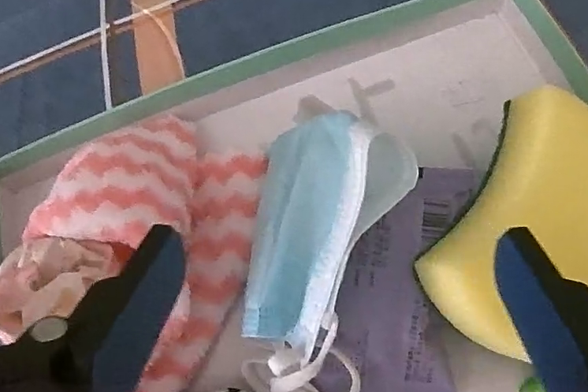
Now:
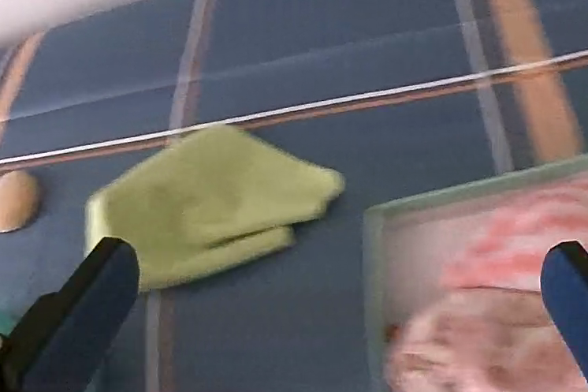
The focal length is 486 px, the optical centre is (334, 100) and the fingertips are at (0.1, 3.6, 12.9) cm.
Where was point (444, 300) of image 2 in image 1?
[14, 250]
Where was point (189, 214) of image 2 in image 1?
out of view
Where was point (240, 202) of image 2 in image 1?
out of view
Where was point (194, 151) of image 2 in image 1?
out of view
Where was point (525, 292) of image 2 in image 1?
[65, 238]
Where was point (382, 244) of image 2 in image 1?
out of view
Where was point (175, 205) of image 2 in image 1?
out of view
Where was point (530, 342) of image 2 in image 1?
[65, 288]
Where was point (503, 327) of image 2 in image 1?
[51, 274]
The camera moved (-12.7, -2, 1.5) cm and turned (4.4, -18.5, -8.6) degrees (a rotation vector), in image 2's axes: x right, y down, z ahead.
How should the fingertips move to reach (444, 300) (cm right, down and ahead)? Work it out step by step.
Same point in image 1: (14, 250)
Lens distortion: too large to triangulate
Depth: about 17.8 cm
Right of the camera: about 4.4 cm
Down from the camera: about 7.9 cm
Offset = (right, down, depth) - fingertips = (4.4, 7.9, 17.8) - (0.1, 3.6, 12.9) = (4.3, 4.3, 4.9) cm
Between the fingers? no
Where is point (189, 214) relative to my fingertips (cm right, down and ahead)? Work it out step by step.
Same point in image 1: out of view, so can't triangulate
Depth: about 25.1 cm
Right of the camera: about -7.9 cm
Down from the camera: about 6.2 cm
Offset = (right, down, depth) - fingertips = (-7.9, 6.2, 25.1) - (0.1, 3.6, 12.9) = (-8.0, 2.6, 12.2) cm
Between the fingers? no
